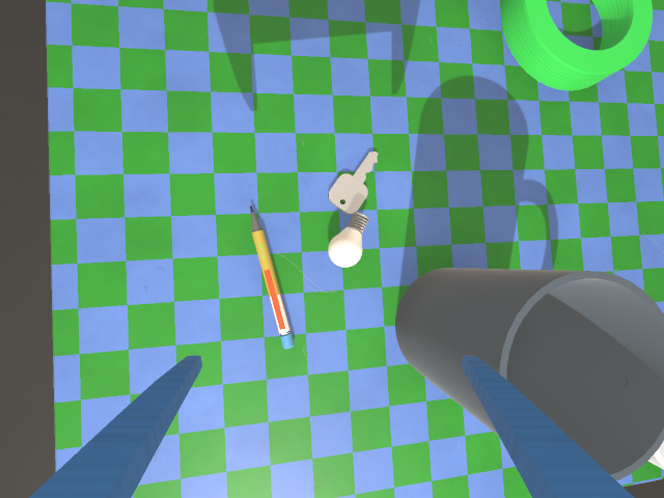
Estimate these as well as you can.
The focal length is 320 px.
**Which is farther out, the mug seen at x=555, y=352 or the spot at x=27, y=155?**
spot at x=27, y=155

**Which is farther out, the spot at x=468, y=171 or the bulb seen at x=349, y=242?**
spot at x=468, y=171

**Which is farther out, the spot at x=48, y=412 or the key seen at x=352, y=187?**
spot at x=48, y=412

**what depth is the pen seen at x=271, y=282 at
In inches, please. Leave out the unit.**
8.2

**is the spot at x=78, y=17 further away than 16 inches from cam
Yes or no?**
No.

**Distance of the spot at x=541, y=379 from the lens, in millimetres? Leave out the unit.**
187

